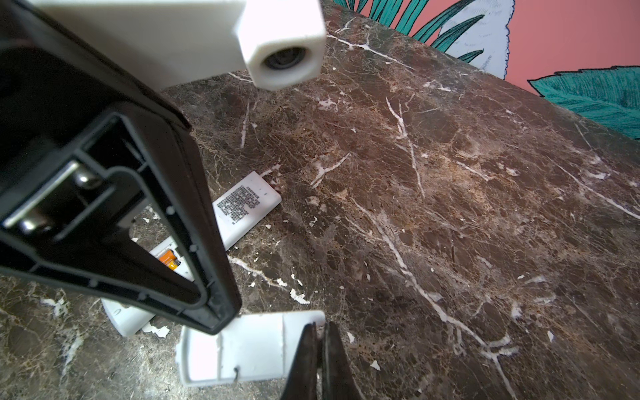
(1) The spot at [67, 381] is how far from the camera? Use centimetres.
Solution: 18.8 cm.
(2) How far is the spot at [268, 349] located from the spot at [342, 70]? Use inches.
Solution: 15.8 in.
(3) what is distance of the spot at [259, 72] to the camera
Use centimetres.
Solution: 8.8 cm.
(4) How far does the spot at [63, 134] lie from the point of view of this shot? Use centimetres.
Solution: 6.4 cm.
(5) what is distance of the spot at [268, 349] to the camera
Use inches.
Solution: 3.7 in.
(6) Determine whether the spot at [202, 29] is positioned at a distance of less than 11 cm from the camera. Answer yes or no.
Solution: Yes.
